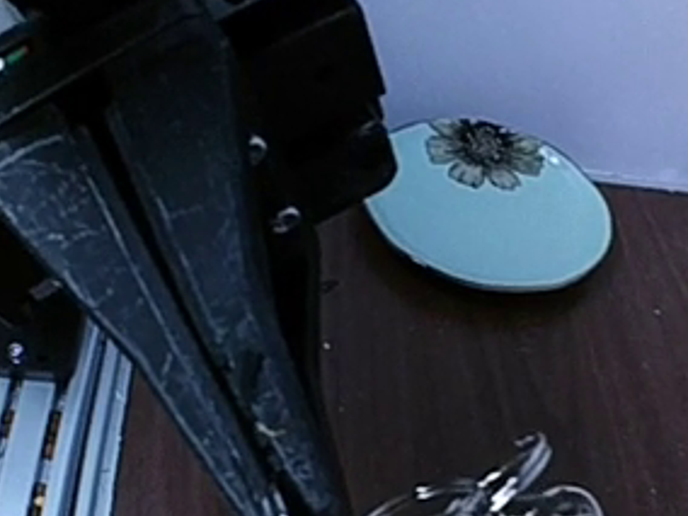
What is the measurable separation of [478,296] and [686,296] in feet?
0.567

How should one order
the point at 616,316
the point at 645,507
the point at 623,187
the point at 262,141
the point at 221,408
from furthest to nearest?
the point at 623,187
the point at 616,316
the point at 645,507
the point at 262,141
the point at 221,408

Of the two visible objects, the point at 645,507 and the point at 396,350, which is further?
the point at 396,350

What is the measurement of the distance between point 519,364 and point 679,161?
355mm

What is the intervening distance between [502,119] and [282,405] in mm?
653

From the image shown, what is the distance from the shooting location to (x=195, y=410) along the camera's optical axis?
0.368 feet

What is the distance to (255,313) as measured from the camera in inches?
4.55

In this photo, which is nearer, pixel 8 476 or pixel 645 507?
pixel 8 476

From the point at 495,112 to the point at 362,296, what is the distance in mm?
258

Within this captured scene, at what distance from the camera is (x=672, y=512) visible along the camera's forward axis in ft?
1.514

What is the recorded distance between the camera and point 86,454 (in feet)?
1.479

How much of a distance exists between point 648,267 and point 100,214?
569 mm

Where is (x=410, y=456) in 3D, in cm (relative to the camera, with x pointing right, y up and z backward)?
(3.9, -11.7, -47.6)

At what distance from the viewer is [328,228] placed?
0.607 metres

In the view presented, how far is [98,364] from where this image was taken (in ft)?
1.630

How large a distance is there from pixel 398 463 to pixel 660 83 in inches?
17.48

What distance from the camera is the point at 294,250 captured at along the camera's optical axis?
15.9 centimetres

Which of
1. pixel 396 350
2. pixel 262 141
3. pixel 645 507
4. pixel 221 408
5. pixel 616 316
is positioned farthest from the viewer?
pixel 616 316

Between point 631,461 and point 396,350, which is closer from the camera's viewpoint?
point 631,461

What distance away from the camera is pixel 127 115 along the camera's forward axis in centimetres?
12.3

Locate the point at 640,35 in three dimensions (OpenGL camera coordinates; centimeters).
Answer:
(25.7, 19.6, -66.8)

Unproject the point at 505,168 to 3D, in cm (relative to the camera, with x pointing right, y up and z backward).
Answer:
(13.2, 7.4, -66.8)

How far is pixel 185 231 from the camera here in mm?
118
